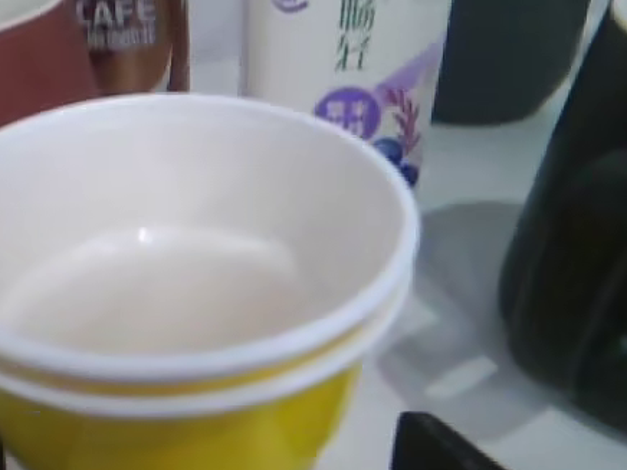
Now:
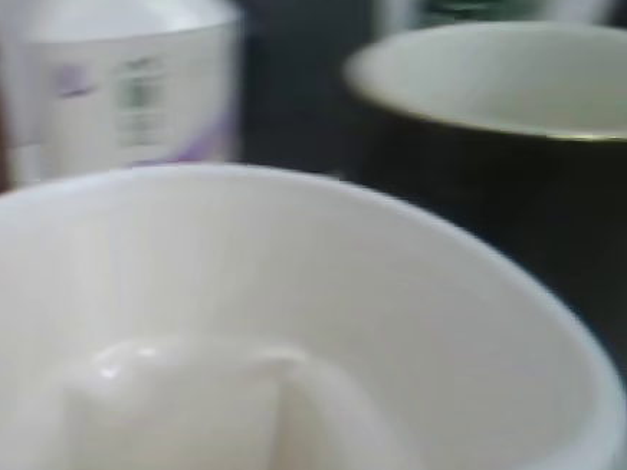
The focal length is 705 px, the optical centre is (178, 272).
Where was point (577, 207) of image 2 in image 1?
out of view
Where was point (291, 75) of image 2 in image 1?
[494, 11]
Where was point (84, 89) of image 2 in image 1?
[298, 5]
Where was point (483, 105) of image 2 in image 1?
out of view
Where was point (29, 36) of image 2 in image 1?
out of view
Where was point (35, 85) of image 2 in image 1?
out of view
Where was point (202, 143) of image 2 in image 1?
[407, 72]
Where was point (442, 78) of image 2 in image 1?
out of view
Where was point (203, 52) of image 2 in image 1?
out of view
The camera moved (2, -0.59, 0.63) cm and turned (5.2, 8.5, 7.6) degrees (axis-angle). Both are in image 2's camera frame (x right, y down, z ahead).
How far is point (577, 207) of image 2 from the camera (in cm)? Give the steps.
In image 1: out of view, so can't triangulate
Depth by eye ≈ 13.1 cm
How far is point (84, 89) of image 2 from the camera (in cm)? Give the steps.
In image 1: (298, 5)
Lens distortion: small
Without the rotation = (298, 5) rotated by (-5.2, -8.5, -7.6) degrees = (160, 72)
Disparity in x = 160 - 84 = 76 px
Pixels from centre = 160 - 178 = -18 px
Depth = (focal length · move right - pixels from centre · move ahead) / disparity = (705 · 2 - (-18) · 0.63) / 76 = (1410 - (-11.34)) / 76 = 1421.34 / 76 = 18.7 cm
